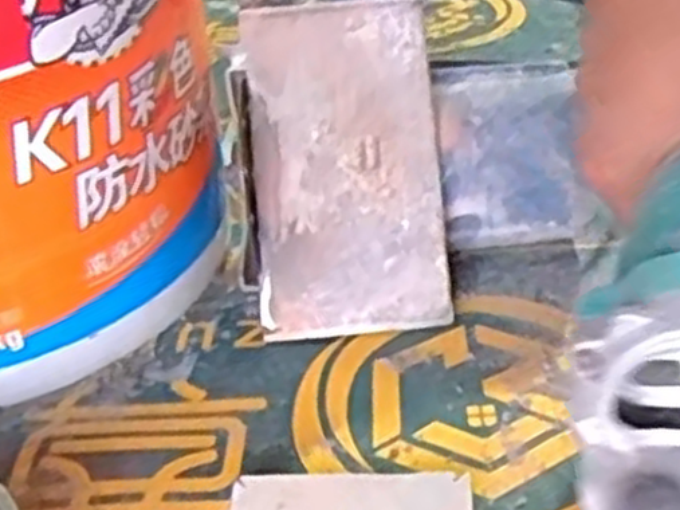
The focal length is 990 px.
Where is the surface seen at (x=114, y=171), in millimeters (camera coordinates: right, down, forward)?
(-107, -40, 466)

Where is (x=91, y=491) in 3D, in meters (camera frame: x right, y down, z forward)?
(-0.108, 0.102, 0.440)

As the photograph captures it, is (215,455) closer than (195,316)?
Yes

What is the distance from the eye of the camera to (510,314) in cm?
51.5

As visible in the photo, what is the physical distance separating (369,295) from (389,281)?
0.042 feet

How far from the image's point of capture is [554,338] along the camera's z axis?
497 millimetres

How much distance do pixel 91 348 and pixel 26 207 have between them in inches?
3.69

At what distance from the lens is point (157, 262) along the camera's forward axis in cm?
50.8

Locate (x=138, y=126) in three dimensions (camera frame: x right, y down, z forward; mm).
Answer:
(-97, -62, 470)

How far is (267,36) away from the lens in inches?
20.09

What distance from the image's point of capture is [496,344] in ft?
1.634

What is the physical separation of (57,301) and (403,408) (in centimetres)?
17.2

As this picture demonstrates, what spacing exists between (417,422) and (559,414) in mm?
64

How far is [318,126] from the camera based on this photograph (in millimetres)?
509

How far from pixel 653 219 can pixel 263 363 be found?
0.861 ft

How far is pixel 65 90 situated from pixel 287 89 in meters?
0.125

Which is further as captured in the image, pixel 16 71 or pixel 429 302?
pixel 429 302

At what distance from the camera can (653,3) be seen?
315 millimetres

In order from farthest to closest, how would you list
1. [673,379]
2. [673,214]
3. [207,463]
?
[207,463] > [673,214] > [673,379]

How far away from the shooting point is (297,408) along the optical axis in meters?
0.473

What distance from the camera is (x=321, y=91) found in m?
0.510

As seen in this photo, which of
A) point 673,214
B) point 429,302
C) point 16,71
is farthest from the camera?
point 429,302
